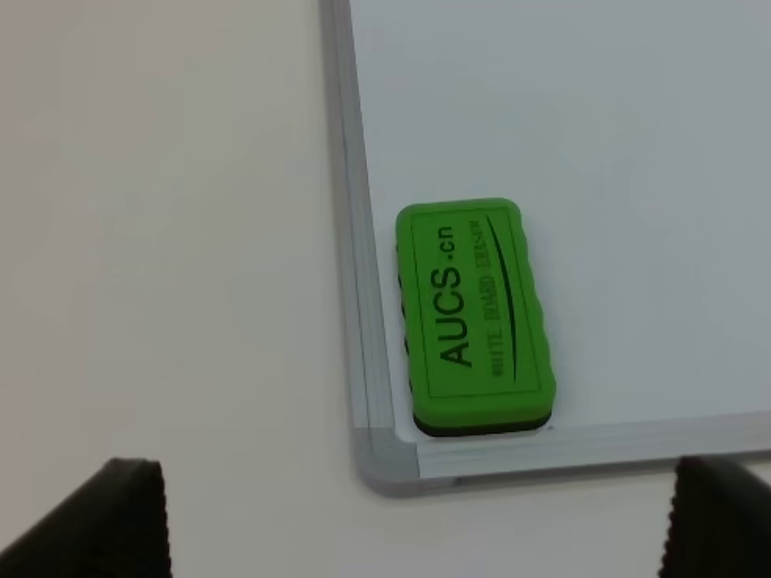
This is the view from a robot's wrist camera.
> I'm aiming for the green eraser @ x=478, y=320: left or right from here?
right
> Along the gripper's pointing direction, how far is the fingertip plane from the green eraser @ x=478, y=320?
10.1 inches
